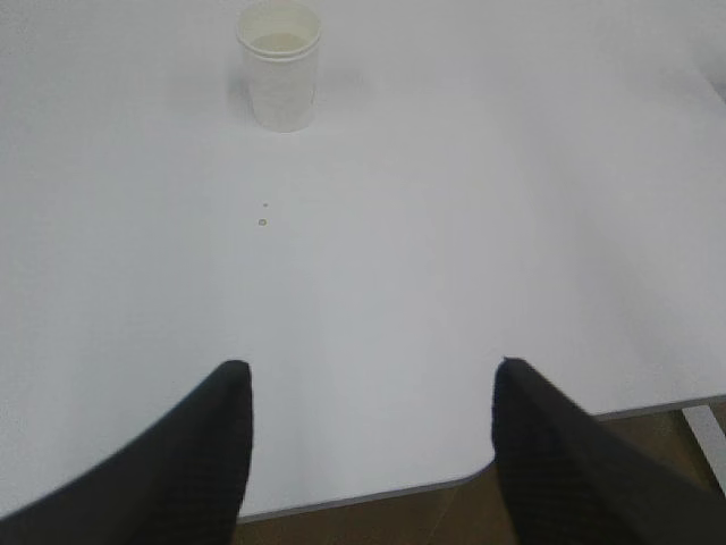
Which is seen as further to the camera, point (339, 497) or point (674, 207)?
point (674, 207)

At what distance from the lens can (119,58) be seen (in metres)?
0.541

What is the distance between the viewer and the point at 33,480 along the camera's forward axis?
0.314 m

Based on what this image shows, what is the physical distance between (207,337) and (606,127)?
0.407 metres

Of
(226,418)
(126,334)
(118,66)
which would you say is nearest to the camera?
(226,418)

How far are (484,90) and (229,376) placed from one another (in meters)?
0.501

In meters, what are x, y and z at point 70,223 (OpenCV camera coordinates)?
(-0.219, -0.023, 0.422)

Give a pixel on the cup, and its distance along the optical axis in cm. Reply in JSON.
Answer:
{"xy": [279, 66], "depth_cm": 43.1}

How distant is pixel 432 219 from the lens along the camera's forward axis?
1.467ft

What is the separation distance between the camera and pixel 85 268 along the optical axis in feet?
1.307

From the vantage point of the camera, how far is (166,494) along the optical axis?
74 millimetres

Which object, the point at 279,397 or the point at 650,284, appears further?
the point at 650,284

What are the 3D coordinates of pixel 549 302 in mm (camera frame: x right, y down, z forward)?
(136, 35, 408)

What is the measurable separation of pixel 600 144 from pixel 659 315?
7.05 inches

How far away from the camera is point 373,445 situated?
338 mm

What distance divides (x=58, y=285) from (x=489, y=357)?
30.0 centimetres

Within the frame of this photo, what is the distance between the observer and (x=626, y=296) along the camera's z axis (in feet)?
1.362

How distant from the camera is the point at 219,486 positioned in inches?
3.83
